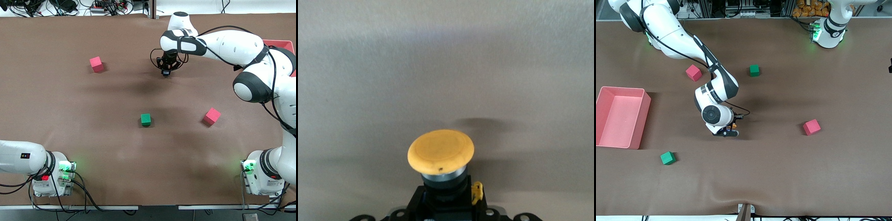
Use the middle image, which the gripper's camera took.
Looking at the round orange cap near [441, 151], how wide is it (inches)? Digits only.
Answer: 1.6
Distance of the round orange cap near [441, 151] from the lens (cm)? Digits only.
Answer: 11.6
